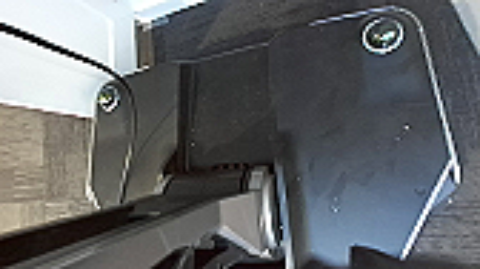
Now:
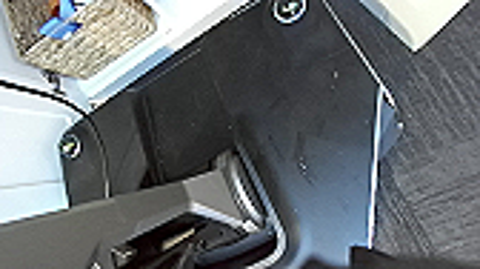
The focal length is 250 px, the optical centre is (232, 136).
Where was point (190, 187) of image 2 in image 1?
[223, 208]
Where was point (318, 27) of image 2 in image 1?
[407, 69]
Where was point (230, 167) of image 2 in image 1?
[263, 189]
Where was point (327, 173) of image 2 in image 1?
[357, 225]
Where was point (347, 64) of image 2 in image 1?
[423, 122]
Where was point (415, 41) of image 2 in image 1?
out of view
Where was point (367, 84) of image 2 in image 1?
[437, 151]
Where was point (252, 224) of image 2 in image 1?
[268, 253]
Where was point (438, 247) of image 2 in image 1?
out of view
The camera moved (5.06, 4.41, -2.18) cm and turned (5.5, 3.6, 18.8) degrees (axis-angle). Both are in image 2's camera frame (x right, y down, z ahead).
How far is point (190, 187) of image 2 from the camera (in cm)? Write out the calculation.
In image 1: (223, 208)
Lens distortion: small
With the camera's turn undone = (223, 208) rotated by (-5.5, -3.6, -18.8) degrees = (235, 236)
Disparity in y = 236 - 187 = 49 px
Pixels from centre = 236 - 136 = 100 px
Depth = (focal length · move down - pixels from centre · move ahead) / disparity = (250 · 4.41 - 100 · (-2.18)) / 49 = (1102.5 - (-218)) / 49 = 1320.5 / 49 = 26.9 cm
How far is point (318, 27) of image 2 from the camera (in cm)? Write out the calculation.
In image 1: (407, 69)
Lens distortion: small
With the camera's turn undone = (407, 69) rotated by (-5.5, -3.6, -18.8) degrees = (355, 49)
Disparity in x = 355 - 318 = 37 px
Pixels from centre = 355 - 232 = 123 px
Depth = (focal length · move right - pixels from centre · move ahead) / disparity = (250 · 5.06 - 123 · (-2.18)) / 37 = (1265 - (-268.14)) / 37 = 1533.14 / 37 = 41.4 cm
